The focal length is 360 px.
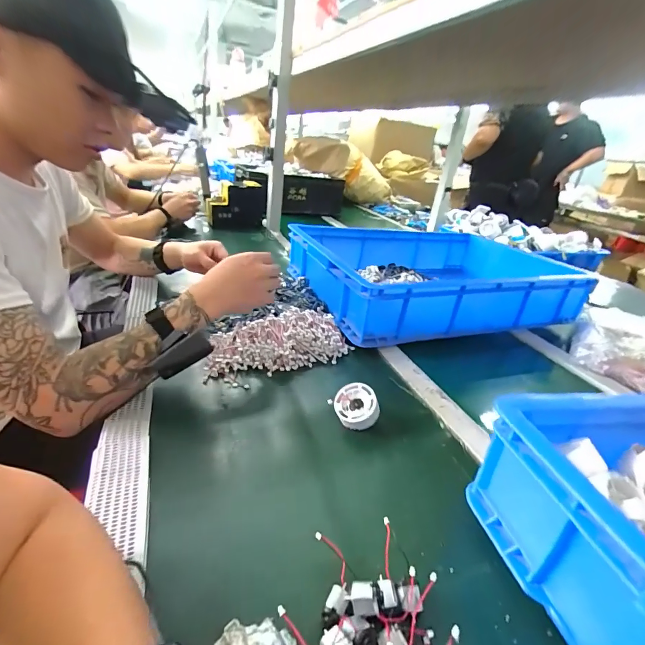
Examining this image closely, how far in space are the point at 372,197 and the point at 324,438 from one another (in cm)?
207.9

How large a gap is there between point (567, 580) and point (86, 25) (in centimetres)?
79.9

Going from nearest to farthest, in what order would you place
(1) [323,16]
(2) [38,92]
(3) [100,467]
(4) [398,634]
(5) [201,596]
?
(4) [398,634], (5) [201,596], (3) [100,467], (2) [38,92], (1) [323,16]

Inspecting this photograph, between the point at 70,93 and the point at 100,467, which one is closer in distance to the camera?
the point at 100,467

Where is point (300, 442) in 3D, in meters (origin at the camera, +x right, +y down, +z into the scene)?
(-0.027, 0.146, 0.445)

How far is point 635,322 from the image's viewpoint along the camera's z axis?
819mm

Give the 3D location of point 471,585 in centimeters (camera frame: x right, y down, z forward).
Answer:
(12.8, 22.7, 31.3)

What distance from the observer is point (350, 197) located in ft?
7.280

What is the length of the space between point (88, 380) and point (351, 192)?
6.577 ft

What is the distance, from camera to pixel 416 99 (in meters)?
1.295

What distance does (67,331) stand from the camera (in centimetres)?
66.8

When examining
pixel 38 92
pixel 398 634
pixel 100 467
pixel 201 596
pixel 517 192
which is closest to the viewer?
pixel 398 634

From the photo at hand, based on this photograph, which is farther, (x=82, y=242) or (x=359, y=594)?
(x=82, y=242)

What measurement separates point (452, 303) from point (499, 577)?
0.441 m

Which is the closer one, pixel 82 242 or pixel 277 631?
pixel 277 631

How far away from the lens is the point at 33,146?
497 millimetres

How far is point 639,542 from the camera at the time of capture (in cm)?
21.9

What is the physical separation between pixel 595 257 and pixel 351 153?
49.13 inches

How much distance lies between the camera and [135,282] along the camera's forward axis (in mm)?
822

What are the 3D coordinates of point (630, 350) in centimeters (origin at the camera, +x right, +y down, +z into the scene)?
(55.3, 4.9, 65.3)

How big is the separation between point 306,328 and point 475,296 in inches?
12.82

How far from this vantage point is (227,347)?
59.6 cm

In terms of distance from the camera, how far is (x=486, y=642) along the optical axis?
0.281 meters
